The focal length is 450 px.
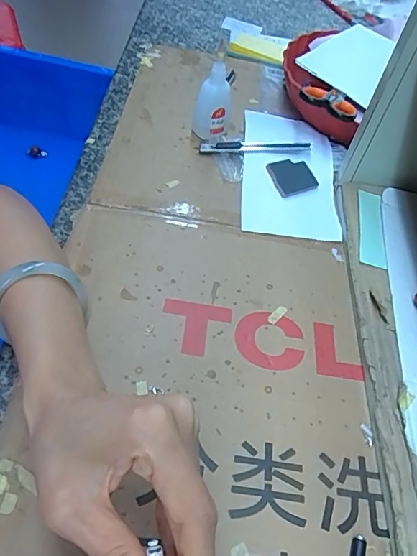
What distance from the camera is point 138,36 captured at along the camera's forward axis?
0.71m

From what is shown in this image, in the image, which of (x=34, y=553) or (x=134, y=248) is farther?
(x=134, y=248)

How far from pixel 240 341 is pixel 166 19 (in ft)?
2.13

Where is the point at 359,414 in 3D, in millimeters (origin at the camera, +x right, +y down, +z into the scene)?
(115, 105, 336)

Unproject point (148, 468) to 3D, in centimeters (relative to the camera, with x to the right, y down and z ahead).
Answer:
(-2.5, 8.0, 18.6)

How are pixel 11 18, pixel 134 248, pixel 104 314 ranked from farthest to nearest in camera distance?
pixel 11 18 > pixel 134 248 > pixel 104 314

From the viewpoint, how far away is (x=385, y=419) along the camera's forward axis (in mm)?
322

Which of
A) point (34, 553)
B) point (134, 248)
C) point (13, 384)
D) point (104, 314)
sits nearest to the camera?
point (34, 553)

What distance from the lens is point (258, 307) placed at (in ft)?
1.27

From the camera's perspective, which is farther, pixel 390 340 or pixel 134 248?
pixel 134 248

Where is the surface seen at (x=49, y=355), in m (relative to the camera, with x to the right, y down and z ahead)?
(-0.093, 0.045, 0.260)

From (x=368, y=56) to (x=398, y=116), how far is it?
0.23 meters

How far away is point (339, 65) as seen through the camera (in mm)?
619

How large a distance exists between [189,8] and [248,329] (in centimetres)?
69.6

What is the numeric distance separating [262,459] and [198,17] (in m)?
0.76

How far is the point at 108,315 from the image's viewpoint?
36.1cm

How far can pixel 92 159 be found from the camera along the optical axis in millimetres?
494

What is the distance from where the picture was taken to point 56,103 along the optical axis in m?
0.90

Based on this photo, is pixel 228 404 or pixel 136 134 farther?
pixel 136 134

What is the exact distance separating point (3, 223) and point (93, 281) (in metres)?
0.08

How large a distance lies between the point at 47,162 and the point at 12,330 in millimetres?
756

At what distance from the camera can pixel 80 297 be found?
0.33m

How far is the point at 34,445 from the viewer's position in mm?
212
